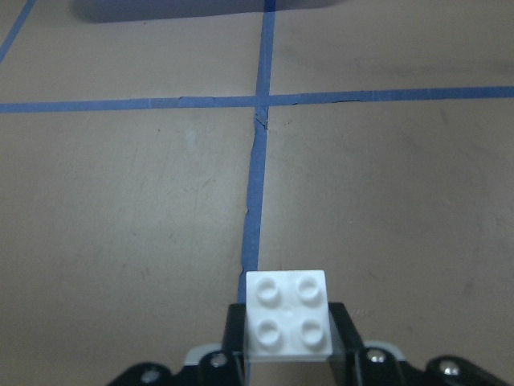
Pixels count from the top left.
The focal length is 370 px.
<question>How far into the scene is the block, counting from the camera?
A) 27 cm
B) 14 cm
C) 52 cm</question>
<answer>B</answer>
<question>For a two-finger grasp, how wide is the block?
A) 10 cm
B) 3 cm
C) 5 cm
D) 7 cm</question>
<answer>B</answer>
